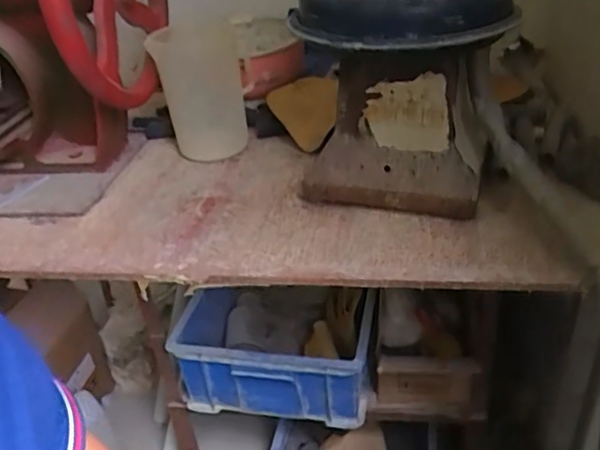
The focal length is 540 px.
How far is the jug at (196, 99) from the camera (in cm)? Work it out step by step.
Endpoints: (183, 23), (228, 158)
Real size: about 24.1 cm
Apparent size = sqrt((228 - 183)^2 + (158 - 23)^2) = 142 px
Depth = focal length * real size / apparent size = 540 * 24.1 / 142 = 91.6 cm
